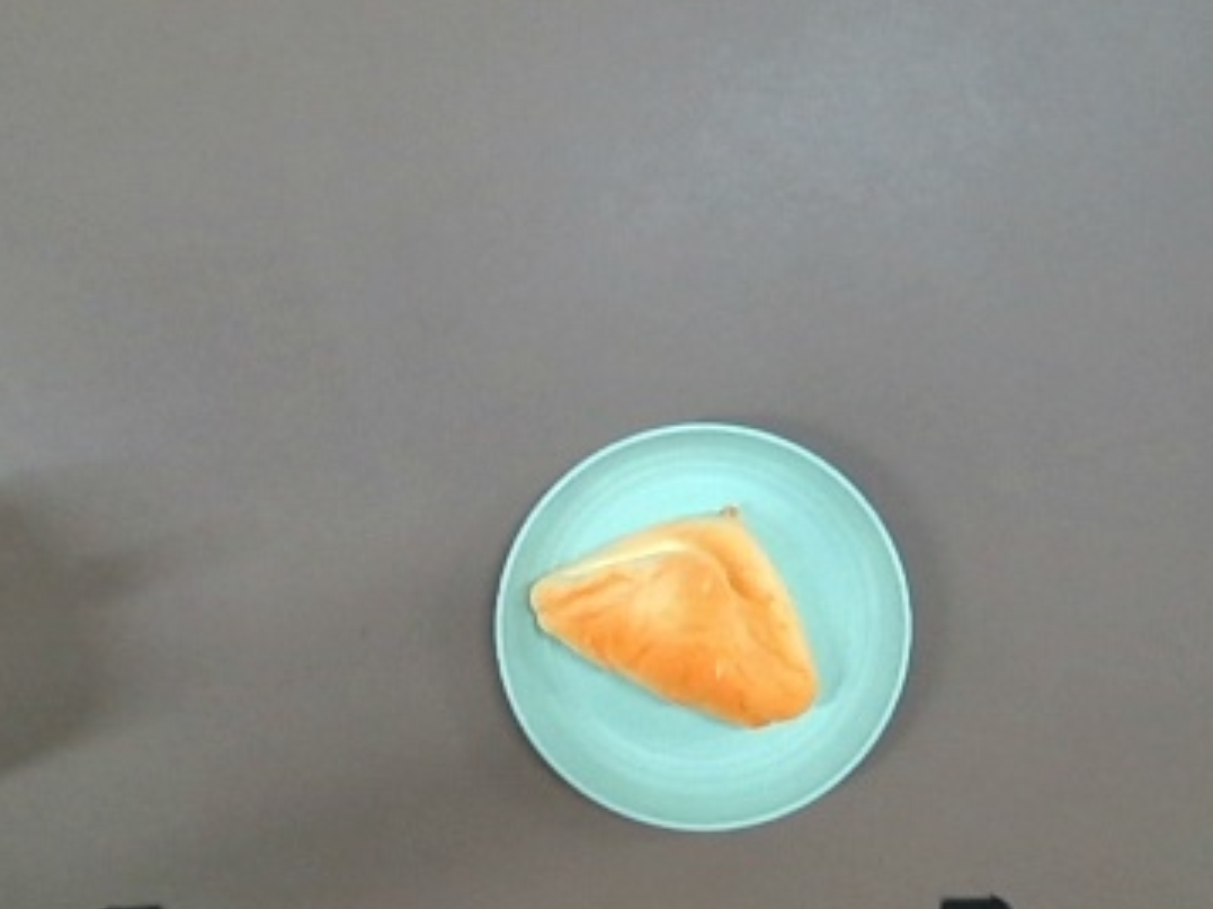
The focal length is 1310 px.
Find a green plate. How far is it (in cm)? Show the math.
Pixel: (640, 755)
Edge pixels: (560, 484), (847, 771)
Apparent span = sqrt((847 - 560)^2 + (771 - 484)^2) = 406 px
Actual span ≈ 19.7 cm
Depth = focal length * actual span / apparent span = 1310 * 19.7 / 406 = 63.6 cm
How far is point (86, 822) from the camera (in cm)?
66.3
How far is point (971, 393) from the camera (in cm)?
63.3
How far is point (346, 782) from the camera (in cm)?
65.8
